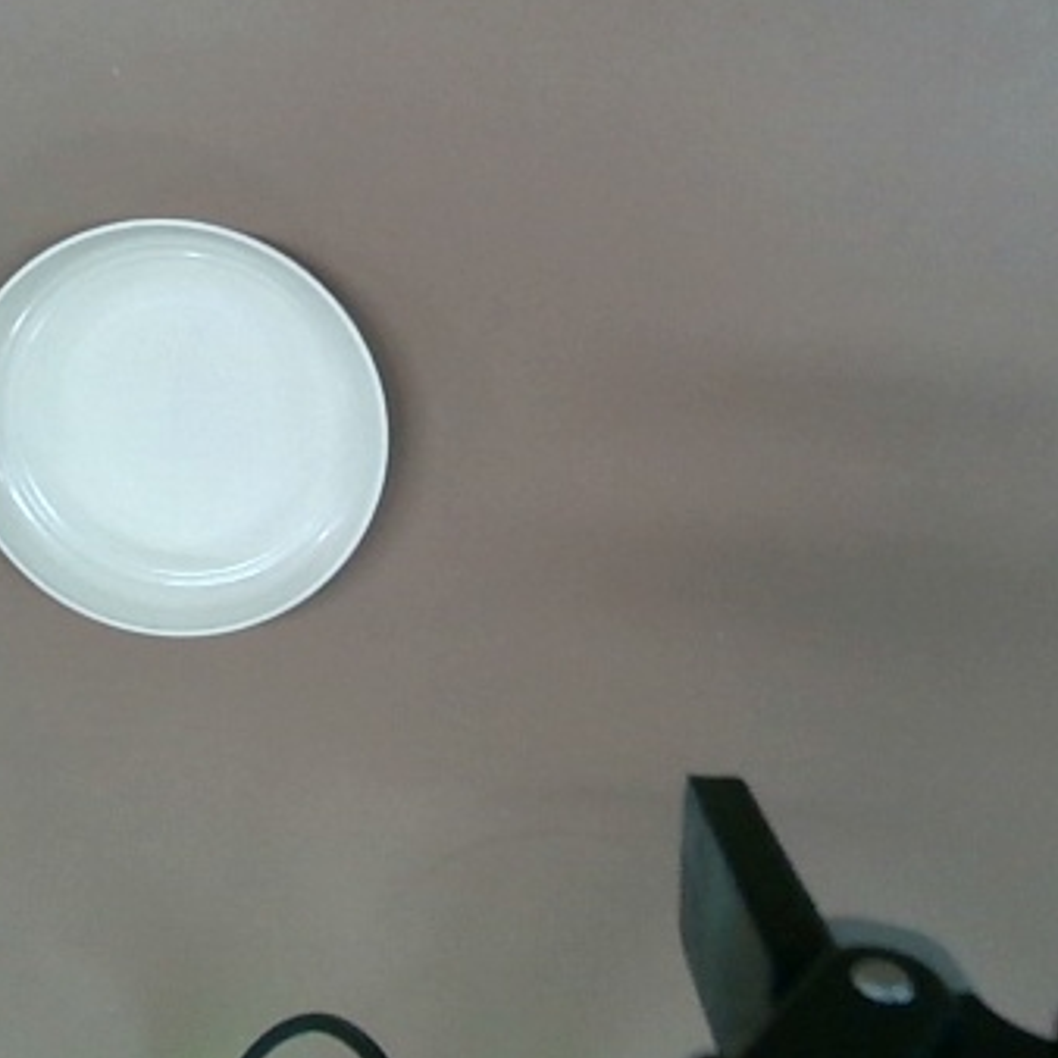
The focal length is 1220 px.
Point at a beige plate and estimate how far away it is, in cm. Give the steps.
Pixel: (170, 430)
Endpoints: (172, 220), (172, 636)
Size in the image = 636 - 220 = 416 px
True size ~ 20.1 cm
Depth = focal length * true size / size in the image = 1220 * 20.1 / 416 = 58.9 cm
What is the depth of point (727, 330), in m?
0.56
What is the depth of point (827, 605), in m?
0.59
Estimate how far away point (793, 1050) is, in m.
0.10
